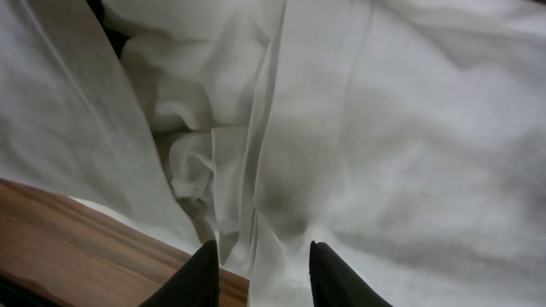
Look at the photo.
is the white fabric @ x=344, y=112 on the gripper's right side
A. No
B. Yes
Answer:
B. Yes
Along the direction of approach, how far does the white fabric @ x=344, y=112 lie ahead of the tips?
A. 2 cm
B. 3 cm
Answer:
B. 3 cm
Give the vertical distance between the gripper's pointing direction and the white fabric @ x=344, y=112 in the hand-mounted camera view.
A. up: 4 cm
B. down: 4 cm
Answer:
A. up: 4 cm
